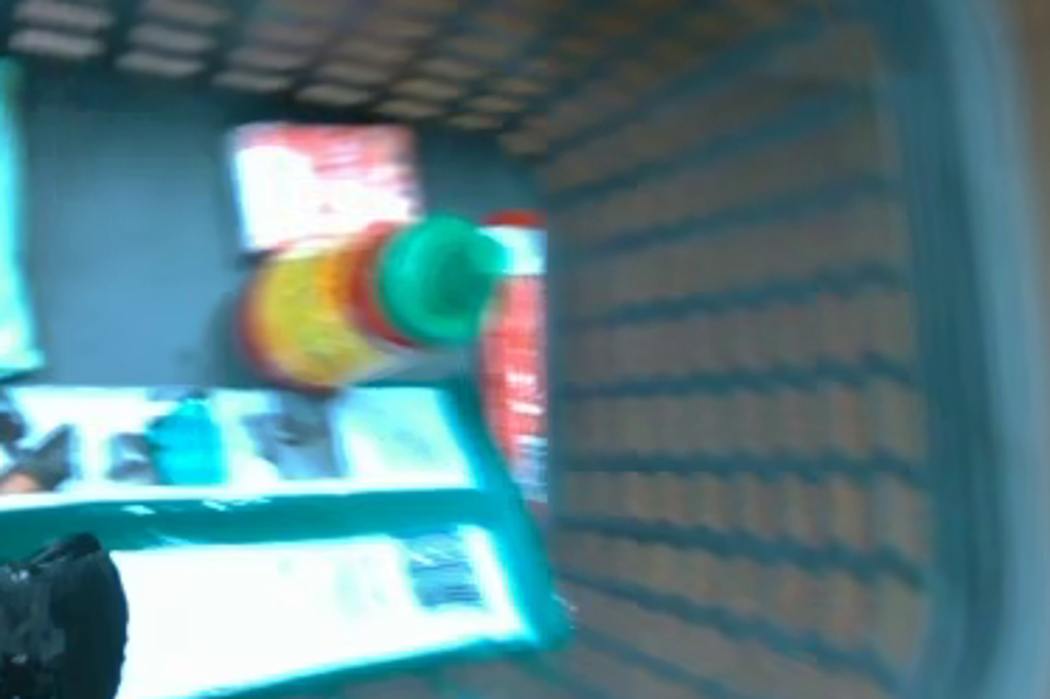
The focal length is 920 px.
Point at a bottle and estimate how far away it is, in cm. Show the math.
Pixel: (371, 301)
Edges: (358, 237), (391, 370)
Span in pixels = √((391 - 358)² + (370 - 237)²) = 137 px
Real span ≈ 4.6 cm
Distance from the camera = focal length × real span / span in pixels = 920 × 4.6 / 137 = 30.9 cm
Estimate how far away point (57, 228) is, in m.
0.352
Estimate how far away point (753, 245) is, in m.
0.376
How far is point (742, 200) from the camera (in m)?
0.381
